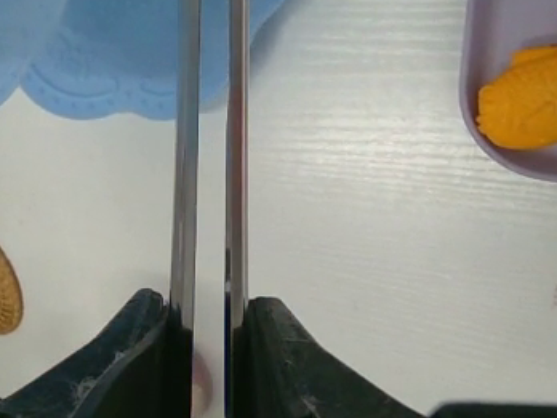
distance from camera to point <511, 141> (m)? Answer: 0.241 meters
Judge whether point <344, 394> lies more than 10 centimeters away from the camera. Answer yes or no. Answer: no
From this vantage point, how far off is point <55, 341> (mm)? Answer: 474 millimeters
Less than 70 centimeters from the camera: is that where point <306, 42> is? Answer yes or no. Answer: yes
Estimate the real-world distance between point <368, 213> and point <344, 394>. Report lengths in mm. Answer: 223 millimeters
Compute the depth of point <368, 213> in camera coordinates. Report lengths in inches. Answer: 11.9 inches
